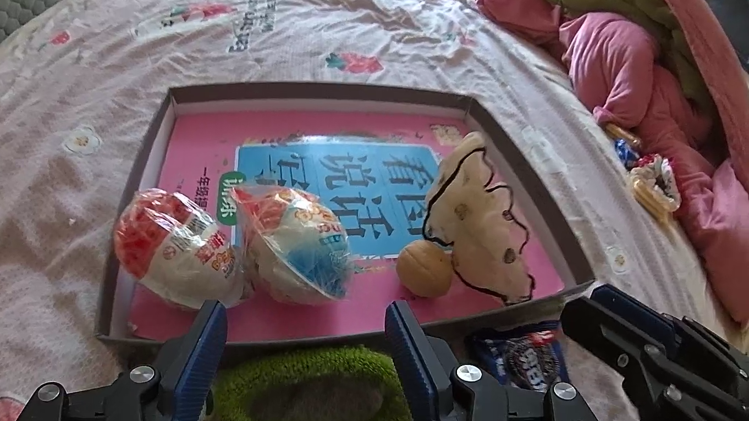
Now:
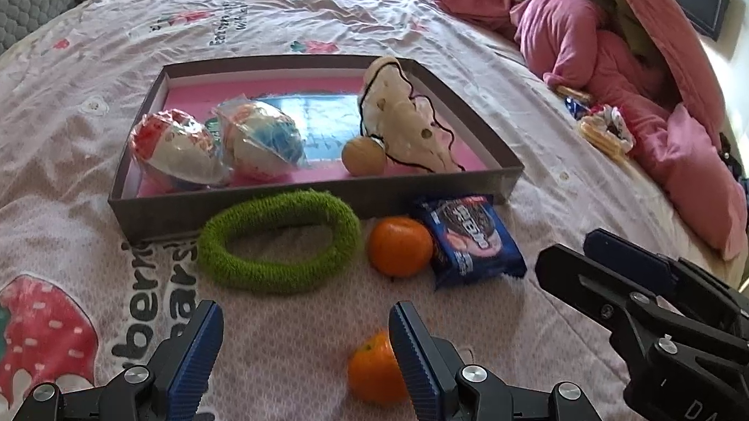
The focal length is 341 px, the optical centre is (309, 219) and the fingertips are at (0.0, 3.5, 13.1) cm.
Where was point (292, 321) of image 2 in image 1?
out of view
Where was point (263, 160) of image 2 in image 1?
[299, 292]
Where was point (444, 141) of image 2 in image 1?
[518, 243]
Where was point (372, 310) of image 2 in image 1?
out of view
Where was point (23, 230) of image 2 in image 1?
[3, 323]
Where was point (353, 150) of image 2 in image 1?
[413, 264]
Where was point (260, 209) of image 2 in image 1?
[295, 373]
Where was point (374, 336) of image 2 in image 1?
out of view
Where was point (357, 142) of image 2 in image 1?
[419, 253]
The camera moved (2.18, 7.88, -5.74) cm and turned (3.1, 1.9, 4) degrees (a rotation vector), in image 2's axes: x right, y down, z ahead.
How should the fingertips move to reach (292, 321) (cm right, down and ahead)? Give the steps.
In image 1: out of view, so can't triangulate
Depth ≈ 17.2 cm
Right of the camera ≈ -0.9 cm
Down from the camera ≈ 5.3 cm
Offset = (right, down, depth) - fingertips = (-0.9, 5.3, 17.2) - (0.0, 3.5, 13.1) = (-0.9, 1.8, 4.1) cm
Would closing now pinch that exact spot? no
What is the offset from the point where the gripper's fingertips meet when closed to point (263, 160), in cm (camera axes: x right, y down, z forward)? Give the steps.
In image 1: (299, 292)
Lens distortion: small
Corrected for the turn = (299, 292) rotated by (-3.1, -1.9, -4) degrees = (293, 313)
Shift in y = 313 - 160 = 153 px
Pixels from centre = 313 - 219 = 94 px
Depth = (focal length * move down - pixels from centre * move ahead) / shift = (341 * 7.88 - 94 * (-5.74)) / 153 = (2687.08 - (-539.56)) / 153 = 3226.64 / 153 = 21.1 cm
Right of the camera = (x - centre x) * depth / focal length = (263 - 309) * 21.1 / 341 = -2.8 cm
Down from the camera = (y - centre y) * depth / focal length = (160 - 219) * 21.1 / 341 = -3.7 cm
Offset = (right, down, depth) - fingertips = (-2.8, -3.7, 21.1) - (0.0, 3.5, 13.1) = (-2.8, -7.2, 8.0) cm
Would closing now pinch that exact spot? no
